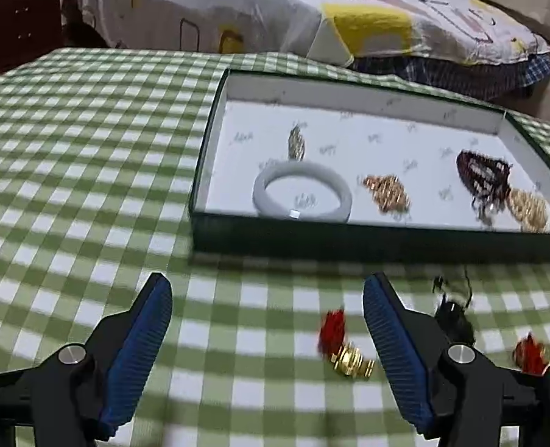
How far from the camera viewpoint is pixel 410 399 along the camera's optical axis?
7.6cm

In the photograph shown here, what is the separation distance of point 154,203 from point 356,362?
0.163 meters

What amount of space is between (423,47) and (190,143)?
572 mm

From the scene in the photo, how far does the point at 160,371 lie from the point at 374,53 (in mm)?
599

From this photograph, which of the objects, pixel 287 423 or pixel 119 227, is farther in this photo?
pixel 119 227

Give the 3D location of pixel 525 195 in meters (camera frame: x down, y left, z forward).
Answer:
(-0.020, -0.226, 0.284)

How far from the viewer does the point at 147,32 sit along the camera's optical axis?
967mm

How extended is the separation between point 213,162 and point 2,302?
18.0cm

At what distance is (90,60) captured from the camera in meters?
0.472

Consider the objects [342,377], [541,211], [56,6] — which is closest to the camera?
[342,377]

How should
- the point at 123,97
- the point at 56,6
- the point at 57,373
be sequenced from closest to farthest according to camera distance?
1. the point at 57,373
2. the point at 123,97
3. the point at 56,6

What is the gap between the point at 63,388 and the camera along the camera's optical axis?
6.4 centimetres

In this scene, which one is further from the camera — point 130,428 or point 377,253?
point 377,253

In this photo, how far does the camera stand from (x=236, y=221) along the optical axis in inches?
7.84

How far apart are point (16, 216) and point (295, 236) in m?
0.190

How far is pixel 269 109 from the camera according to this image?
14.12 inches

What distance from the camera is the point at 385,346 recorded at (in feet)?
0.321

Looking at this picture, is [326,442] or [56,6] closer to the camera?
[326,442]

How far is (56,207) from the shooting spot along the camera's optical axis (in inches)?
9.02

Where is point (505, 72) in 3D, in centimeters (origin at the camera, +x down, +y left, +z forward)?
(-48.8, -78.6, 101.8)

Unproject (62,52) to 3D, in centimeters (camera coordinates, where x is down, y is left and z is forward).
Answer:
(-26.9, 34.5, 48.9)

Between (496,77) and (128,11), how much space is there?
1224mm

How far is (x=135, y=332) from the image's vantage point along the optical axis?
0.089 metres
